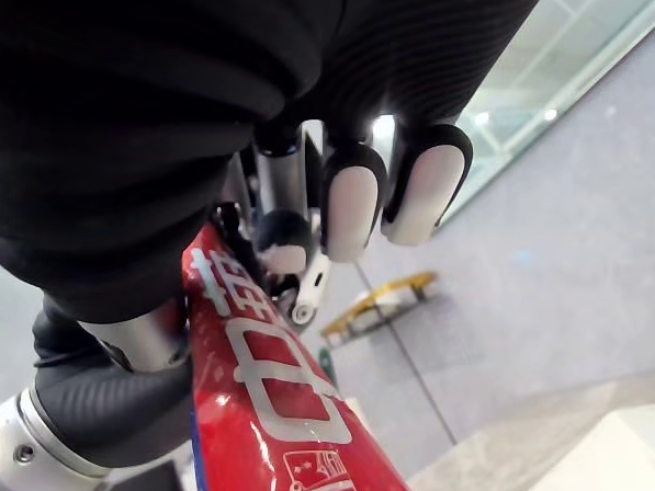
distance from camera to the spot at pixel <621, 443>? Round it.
0.32 m
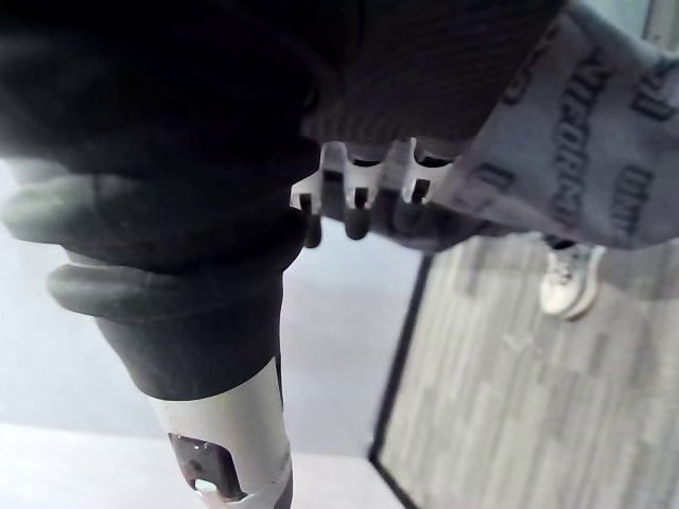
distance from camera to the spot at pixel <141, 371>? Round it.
0.08 m
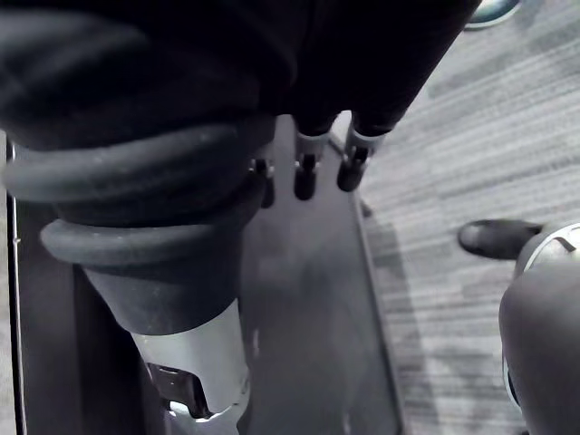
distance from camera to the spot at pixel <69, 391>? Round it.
0.10 m
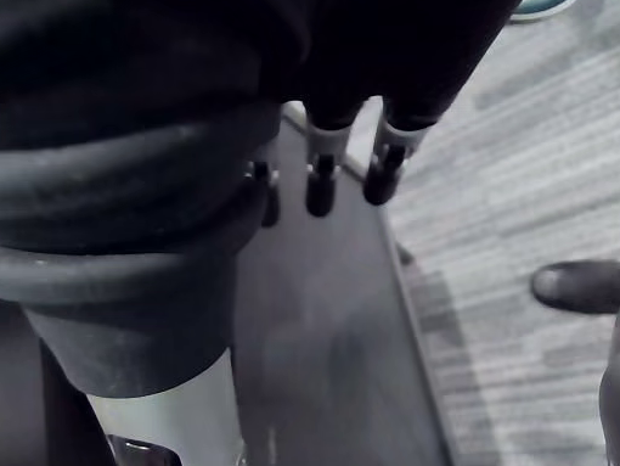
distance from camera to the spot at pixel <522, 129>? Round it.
0.61 m
